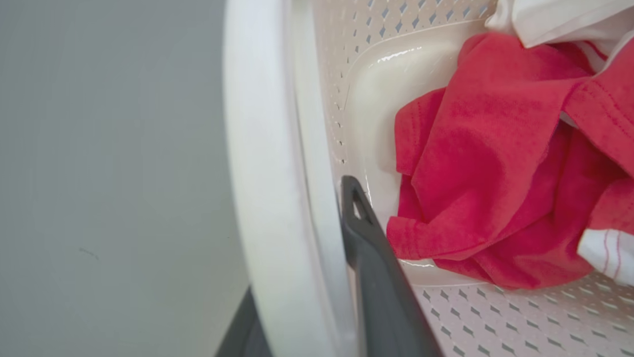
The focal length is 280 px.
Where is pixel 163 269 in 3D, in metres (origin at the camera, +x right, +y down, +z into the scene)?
(-0.112, 0.066, 0.202)

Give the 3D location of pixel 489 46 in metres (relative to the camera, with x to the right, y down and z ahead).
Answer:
(0.097, -0.074, 0.149)

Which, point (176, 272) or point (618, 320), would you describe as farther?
point (176, 272)

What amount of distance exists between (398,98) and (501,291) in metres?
0.142

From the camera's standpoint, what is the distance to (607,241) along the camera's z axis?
0.392ft

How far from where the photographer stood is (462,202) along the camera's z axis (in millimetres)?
150

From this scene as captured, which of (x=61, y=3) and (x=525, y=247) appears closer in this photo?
(x=525, y=247)

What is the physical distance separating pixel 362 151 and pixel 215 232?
12.0 centimetres

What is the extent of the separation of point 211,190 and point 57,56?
0.512 ft

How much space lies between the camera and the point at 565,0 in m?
0.129

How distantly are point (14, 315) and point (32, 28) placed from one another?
22.3 cm

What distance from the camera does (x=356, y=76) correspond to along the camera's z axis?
0.191 metres

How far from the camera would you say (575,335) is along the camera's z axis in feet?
0.453

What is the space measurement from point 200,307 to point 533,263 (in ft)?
0.708

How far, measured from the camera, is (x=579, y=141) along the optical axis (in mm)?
127

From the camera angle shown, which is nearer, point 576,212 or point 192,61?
point 576,212

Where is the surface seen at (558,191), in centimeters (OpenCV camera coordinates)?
(12.4, 0.7, 13.8)

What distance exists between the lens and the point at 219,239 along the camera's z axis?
0.660ft

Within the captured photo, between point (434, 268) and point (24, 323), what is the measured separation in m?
0.309

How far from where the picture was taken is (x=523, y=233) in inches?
6.08

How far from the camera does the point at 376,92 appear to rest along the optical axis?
19.7cm
